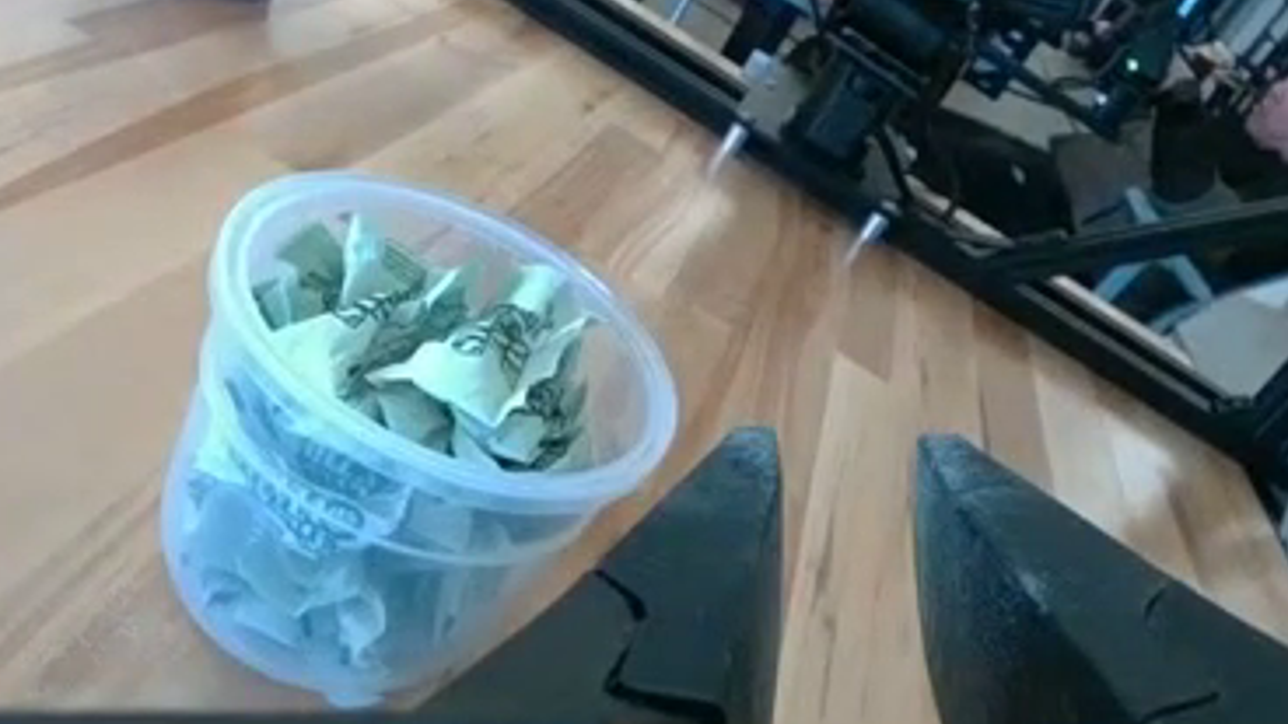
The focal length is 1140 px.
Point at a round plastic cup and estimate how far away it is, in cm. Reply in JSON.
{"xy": [355, 543], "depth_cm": 21.4}
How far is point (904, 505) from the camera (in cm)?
47.5
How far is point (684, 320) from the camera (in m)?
0.503
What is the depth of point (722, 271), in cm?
56.9
